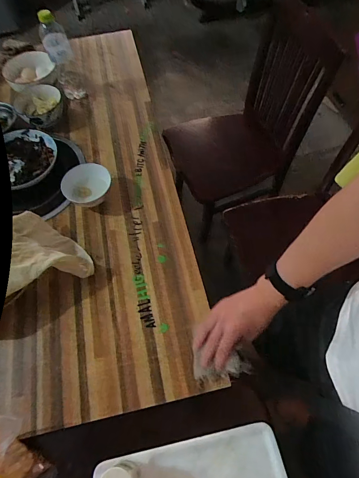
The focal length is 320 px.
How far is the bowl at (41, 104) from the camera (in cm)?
89.9
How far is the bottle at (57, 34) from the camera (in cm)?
84.6
